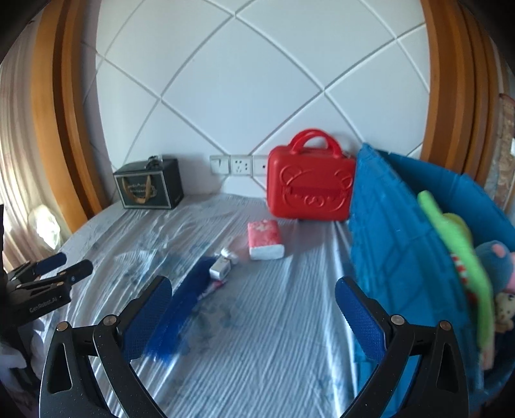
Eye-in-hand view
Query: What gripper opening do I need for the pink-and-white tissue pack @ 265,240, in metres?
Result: About 0.090 m, judging by the image.
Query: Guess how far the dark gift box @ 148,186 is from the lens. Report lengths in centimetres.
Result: Close to 68.0 cm.
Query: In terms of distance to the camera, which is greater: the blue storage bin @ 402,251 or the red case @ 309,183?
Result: The red case is further.
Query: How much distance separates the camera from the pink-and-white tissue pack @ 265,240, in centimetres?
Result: 52.4 cm, roughly.
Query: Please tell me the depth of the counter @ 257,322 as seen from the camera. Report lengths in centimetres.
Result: It's about 38.8 cm away.
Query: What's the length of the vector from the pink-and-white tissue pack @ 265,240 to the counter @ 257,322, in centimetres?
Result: Roughly 21.5 cm.
